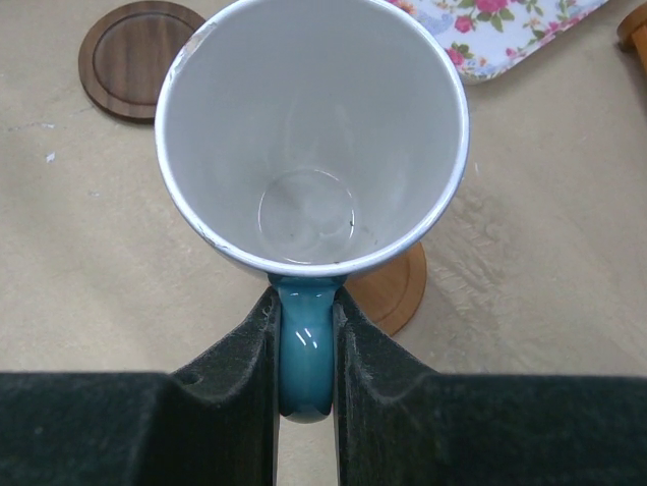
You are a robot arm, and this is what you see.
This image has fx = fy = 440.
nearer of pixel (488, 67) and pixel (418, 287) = pixel (418, 287)
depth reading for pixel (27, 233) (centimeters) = 24.7
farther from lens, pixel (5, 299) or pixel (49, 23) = pixel (49, 23)
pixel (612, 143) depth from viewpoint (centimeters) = 29.3
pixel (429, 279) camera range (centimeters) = 25.8
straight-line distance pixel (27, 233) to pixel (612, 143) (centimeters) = 36.7
